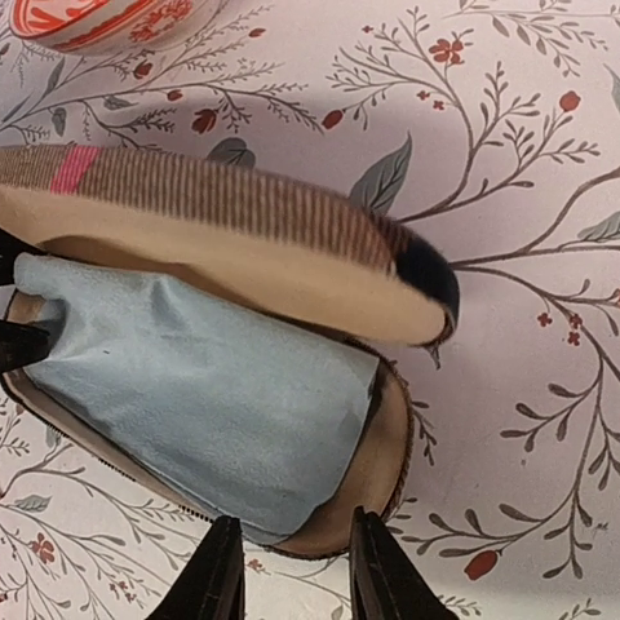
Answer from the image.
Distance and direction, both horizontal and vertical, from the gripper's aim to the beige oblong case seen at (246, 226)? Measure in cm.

1.1 centimeters left and 6.2 centimeters up, roughly.

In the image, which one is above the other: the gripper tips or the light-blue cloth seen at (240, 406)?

In the image, the light-blue cloth seen at (240, 406) is above the gripper tips.

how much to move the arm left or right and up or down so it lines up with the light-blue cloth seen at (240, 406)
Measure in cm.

Go 1.6 centimeters left and 0.5 centimeters up.

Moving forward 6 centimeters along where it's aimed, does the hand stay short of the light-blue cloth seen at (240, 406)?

No

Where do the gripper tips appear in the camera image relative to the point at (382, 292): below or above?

In the camera image, the gripper tips are below the point at (382, 292).

